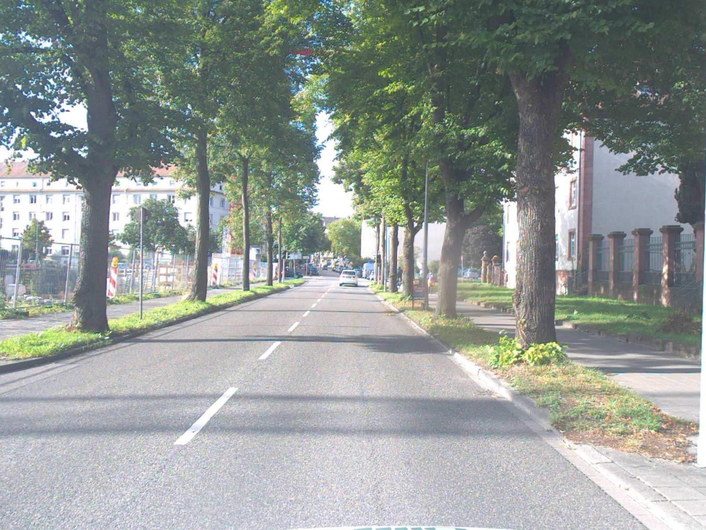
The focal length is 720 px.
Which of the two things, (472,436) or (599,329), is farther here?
(599,329)

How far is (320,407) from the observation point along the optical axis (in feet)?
26.7

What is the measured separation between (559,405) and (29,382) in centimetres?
720

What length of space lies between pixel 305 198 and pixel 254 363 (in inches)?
1605

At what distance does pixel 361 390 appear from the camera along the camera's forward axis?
941cm

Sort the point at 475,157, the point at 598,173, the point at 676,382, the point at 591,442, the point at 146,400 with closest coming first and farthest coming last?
the point at 591,442, the point at 146,400, the point at 676,382, the point at 475,157, the point at 598,173

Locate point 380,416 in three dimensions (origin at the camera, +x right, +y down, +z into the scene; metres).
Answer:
(0.30, 1.55, 7.70)

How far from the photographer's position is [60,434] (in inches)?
265

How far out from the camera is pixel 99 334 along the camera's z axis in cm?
1524

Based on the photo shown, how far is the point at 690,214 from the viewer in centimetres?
3125

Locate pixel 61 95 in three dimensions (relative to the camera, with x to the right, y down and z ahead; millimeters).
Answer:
(-6685, -3716, 16618)

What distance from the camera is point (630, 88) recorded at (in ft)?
37.2

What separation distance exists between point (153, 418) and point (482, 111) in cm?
1558

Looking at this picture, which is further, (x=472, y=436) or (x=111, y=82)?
(x=111, y=82)

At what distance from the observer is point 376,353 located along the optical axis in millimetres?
13794

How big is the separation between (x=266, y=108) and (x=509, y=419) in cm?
2106

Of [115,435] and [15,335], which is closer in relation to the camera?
[115,435]

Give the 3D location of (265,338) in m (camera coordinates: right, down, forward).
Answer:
(-2.03, 1.62, 16.66)

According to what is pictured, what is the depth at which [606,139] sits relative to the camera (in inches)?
893

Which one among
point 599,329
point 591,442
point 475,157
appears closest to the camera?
point 591,442

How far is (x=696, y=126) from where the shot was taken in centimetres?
1752

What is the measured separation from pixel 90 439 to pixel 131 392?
8.23ft

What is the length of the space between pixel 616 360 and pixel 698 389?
3.01 meters
